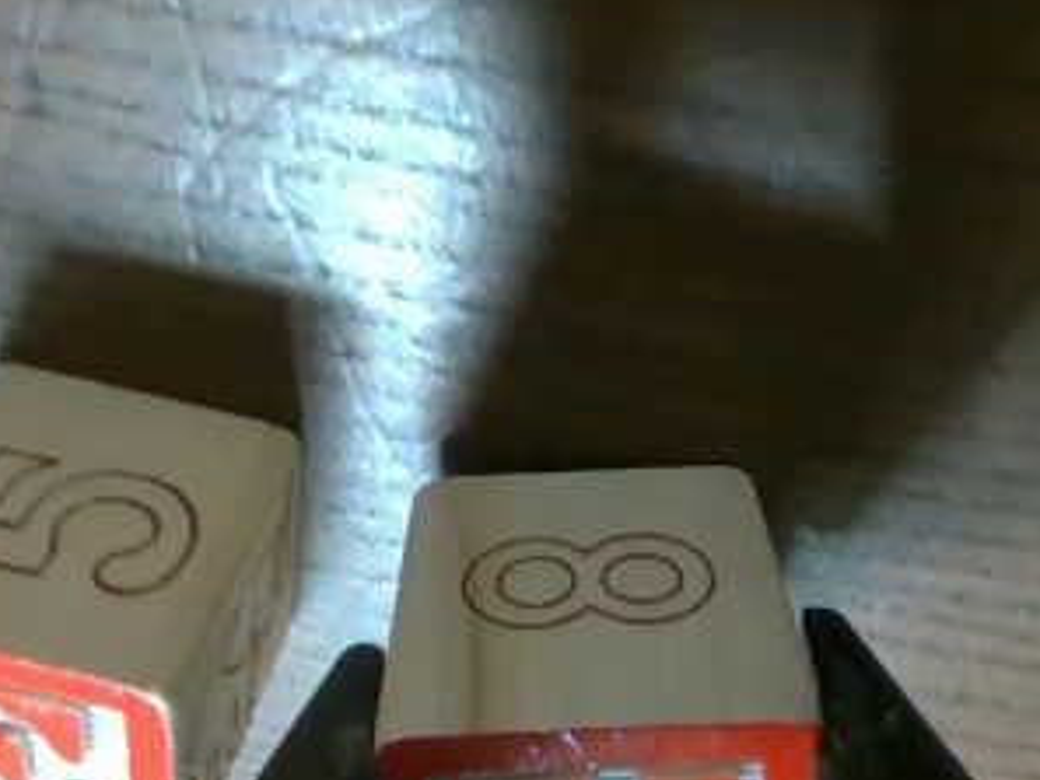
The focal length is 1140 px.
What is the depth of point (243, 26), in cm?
8.4
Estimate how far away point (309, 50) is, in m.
0.08
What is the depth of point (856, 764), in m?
0.07
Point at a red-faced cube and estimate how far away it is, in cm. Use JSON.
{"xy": [597, 722], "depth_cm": 7.6}
